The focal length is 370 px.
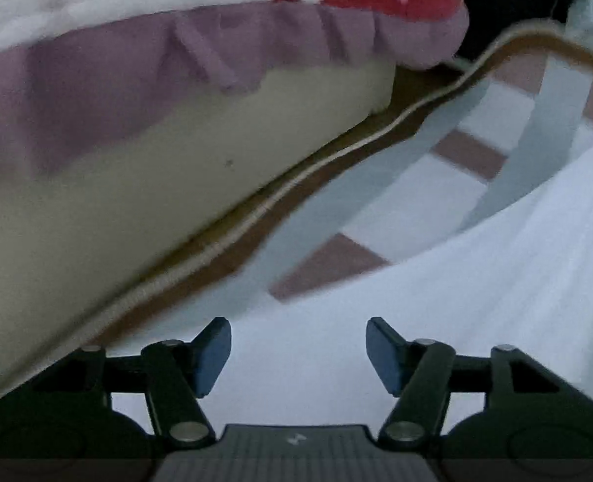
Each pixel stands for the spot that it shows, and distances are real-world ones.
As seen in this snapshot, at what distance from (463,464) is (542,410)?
0.026 metres

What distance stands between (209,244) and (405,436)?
0.203 metres

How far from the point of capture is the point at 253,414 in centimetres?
19.7

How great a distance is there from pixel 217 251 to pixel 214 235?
0.037 feet

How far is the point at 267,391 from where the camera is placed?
0.208 m

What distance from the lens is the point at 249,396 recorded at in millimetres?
205

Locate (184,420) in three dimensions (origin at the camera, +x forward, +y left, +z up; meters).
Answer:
(0.066, 0.023, -0.036)

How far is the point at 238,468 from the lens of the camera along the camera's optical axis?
5.2cm

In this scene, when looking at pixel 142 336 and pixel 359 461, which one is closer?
pixel 359 461

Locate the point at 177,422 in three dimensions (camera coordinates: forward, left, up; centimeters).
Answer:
(6.5, 2.4, -3.6)

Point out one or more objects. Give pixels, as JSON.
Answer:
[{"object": "white garment", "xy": [511, 279]}, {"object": "checked mat", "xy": [413, 210]}, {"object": "purple-frilled blanket", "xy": [191, 48]}]

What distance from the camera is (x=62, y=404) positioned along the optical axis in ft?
0.205

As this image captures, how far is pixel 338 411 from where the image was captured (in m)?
0.198

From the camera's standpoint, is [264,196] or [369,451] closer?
[369,451]

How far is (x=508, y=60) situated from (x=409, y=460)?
466 mm

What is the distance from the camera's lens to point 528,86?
355mm

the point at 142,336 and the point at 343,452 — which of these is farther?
the point at 142,336

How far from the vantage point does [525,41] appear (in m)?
0.325
